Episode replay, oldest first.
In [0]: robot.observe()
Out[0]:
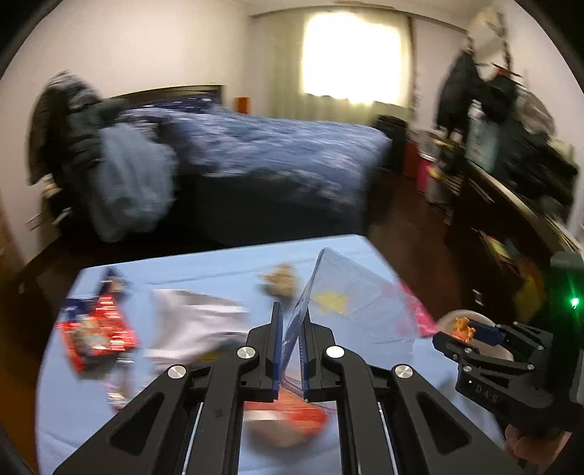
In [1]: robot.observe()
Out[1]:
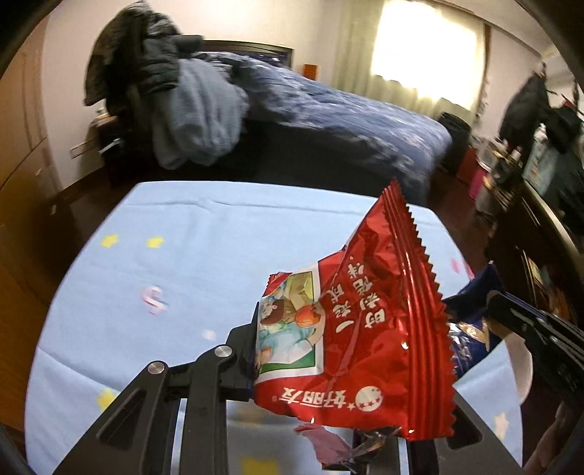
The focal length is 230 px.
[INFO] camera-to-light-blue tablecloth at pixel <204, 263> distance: 9 inches.
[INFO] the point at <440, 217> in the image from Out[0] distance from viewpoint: 65 inches.
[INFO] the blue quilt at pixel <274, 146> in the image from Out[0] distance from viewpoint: 29 inches.
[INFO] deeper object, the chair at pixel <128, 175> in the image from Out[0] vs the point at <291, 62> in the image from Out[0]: The point at <291, 62> in the image from Out[0].
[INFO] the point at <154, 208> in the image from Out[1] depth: 11 inches.
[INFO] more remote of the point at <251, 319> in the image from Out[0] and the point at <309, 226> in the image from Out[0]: The point at <309, 226> in the image from Out[0].
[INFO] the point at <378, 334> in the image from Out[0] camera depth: 7 inches.
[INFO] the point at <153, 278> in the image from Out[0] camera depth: 12 inches.
